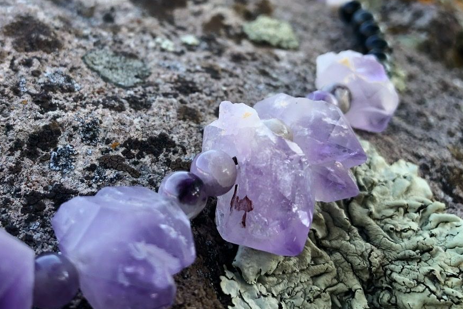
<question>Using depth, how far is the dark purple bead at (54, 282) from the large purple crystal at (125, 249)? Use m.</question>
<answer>0.011 m</answer>
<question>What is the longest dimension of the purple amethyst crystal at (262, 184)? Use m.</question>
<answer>0.026 m</answer>
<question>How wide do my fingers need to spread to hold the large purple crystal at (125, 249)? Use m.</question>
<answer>0.019 m</answer>
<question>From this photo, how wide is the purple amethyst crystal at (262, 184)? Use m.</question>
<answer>0.016 m</answer>
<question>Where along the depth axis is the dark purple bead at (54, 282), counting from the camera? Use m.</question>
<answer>0.119 m</answer>
